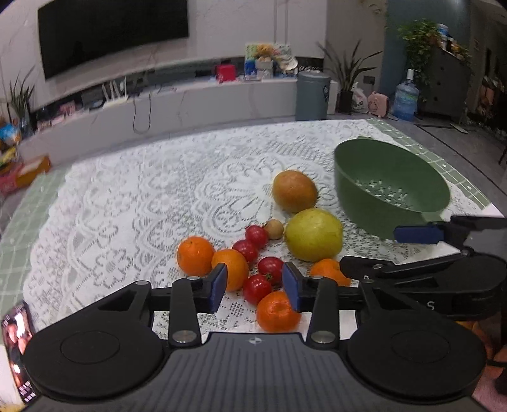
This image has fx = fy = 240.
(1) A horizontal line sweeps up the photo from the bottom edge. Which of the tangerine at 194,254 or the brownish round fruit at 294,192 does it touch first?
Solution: The tangerine.
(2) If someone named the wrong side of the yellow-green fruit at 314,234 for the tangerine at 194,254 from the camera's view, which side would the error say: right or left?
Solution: Right.
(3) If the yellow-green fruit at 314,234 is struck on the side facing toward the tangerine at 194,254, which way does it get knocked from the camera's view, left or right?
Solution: Right.
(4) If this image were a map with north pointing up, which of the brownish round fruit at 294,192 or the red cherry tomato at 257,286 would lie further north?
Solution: The brownish round fruit.
